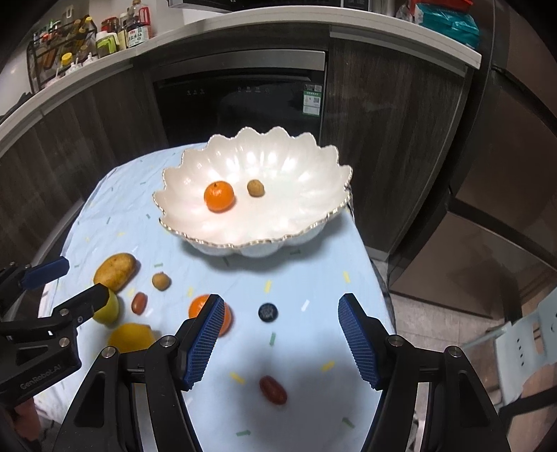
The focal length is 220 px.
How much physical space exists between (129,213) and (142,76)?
1.916 ft

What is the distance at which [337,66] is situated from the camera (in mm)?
384

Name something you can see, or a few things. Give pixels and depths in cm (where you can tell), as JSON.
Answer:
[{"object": "pale chair", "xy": [534, 336]}, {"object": "mango", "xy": [114, 267], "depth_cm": 23.4}, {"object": "white scalloped bowl", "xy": [299, 180], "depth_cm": 36.6}, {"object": "tangerine", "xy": [219, 197], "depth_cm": 30.9}, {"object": "dark blueberry", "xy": [268, 312], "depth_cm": 21.8}, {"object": "small brown longan", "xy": [255, 188], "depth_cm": 33.5}]

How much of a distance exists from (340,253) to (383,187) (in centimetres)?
39.1

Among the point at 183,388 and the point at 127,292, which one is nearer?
the point at 183,388

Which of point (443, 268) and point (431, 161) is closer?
point (431, 161)

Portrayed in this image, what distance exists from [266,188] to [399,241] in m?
0.55

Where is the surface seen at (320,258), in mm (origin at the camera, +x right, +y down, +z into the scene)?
(53, 41, 272)

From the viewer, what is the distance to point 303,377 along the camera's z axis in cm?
17.7

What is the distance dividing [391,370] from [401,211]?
0.64 m

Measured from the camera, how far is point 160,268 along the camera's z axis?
269 millimetres

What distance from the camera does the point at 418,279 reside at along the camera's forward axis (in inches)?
23.63

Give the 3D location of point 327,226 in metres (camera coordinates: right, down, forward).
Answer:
(0.069, 0.001, 0.307)

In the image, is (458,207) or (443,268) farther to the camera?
(443,268)

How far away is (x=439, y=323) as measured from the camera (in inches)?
24.47

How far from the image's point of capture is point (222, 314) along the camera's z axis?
0.365 ft

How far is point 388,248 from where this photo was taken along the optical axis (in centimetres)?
73.0

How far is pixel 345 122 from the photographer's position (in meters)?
0.48
